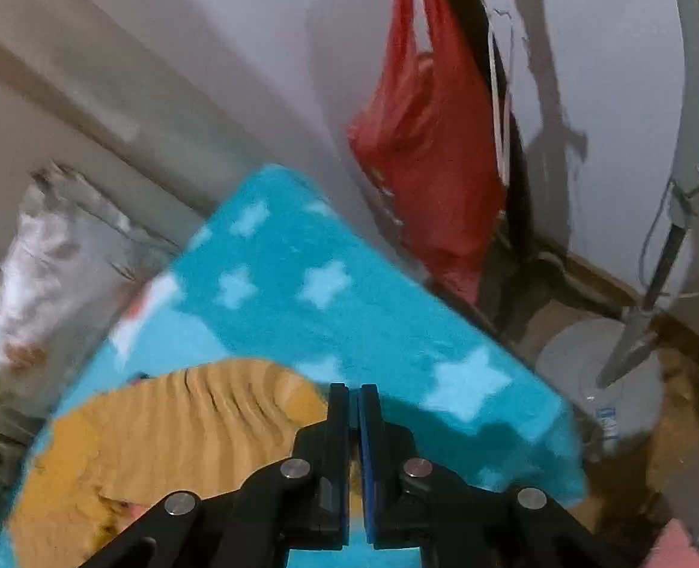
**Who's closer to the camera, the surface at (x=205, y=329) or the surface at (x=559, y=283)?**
Going with the surface at (x=205, y=329).

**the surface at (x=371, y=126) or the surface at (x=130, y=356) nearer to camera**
The nearer one is the surface at (x=130, y=356).

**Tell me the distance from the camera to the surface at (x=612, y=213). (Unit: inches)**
Maybe 26.5 in.

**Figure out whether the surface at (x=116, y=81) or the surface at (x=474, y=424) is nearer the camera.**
That would be the surface at (x=474, y=424).

